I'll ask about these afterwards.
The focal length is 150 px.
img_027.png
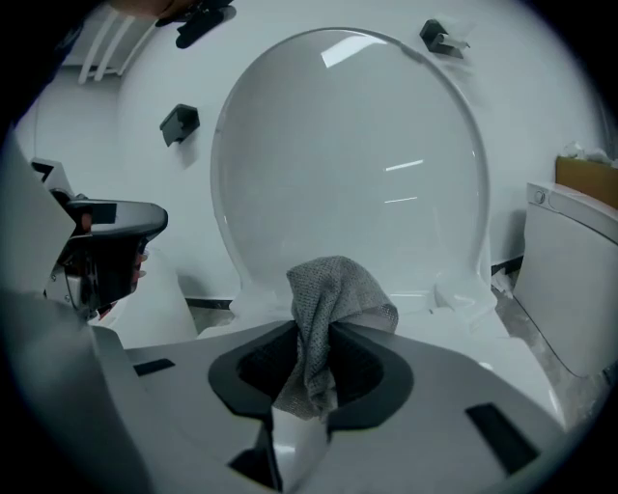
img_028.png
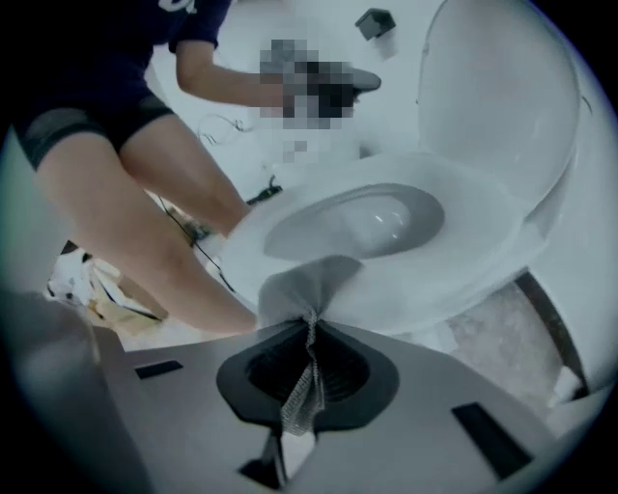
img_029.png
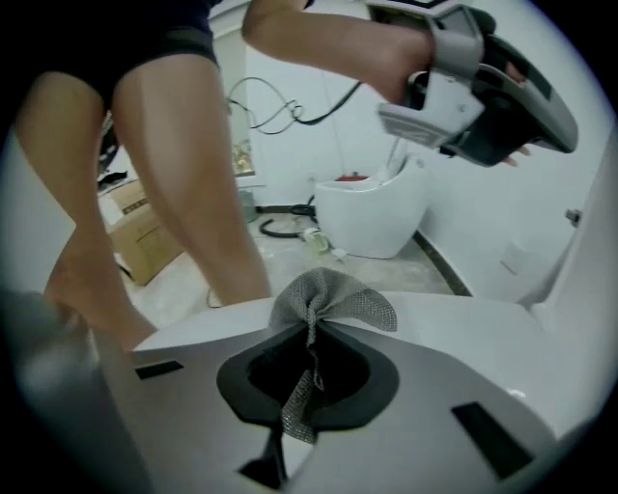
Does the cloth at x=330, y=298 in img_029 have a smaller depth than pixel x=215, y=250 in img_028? Yes
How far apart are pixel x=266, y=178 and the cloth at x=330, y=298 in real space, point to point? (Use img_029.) 174.0 centimetres
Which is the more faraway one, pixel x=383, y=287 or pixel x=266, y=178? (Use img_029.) Pixel x=266, y=178
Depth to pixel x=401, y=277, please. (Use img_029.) 75.9 centimetres
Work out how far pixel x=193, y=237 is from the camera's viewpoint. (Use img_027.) 70.8 centimetres
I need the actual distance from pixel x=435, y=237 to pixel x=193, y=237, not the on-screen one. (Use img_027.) 99.8 centimetres
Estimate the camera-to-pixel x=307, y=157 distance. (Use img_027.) 16.4 centimetres
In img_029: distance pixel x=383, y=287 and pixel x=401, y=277 14.2 centimetres
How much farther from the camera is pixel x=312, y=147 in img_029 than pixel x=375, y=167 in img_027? 113.4 centimetres
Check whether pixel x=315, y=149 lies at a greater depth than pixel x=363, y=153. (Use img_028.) No
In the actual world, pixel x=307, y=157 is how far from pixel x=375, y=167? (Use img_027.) 8.1 centimetres
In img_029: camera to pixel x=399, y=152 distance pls 56.1 centimetres
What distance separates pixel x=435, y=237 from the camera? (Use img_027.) 13.0 centimetres
